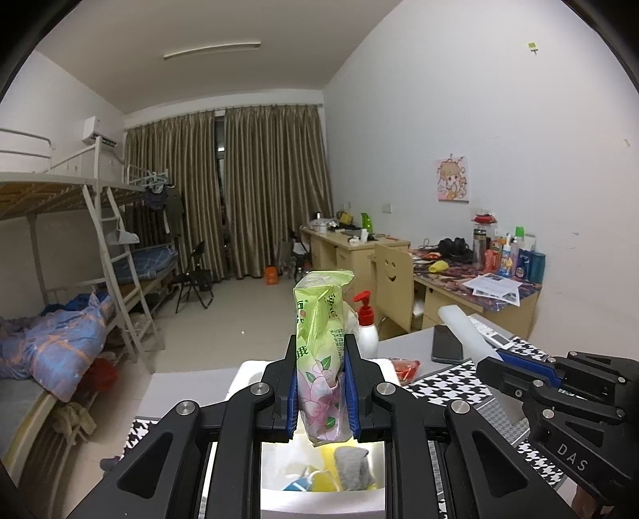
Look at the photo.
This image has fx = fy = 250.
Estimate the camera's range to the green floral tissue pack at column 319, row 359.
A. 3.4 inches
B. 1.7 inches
A
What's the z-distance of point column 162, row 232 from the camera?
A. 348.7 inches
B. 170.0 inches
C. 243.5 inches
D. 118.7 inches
D
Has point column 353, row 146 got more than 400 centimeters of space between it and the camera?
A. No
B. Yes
A
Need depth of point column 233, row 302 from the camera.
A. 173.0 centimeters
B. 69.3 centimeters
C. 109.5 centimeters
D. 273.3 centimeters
D
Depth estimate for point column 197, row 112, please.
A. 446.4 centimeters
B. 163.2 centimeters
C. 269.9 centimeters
C
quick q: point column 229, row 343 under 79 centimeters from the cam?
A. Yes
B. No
B
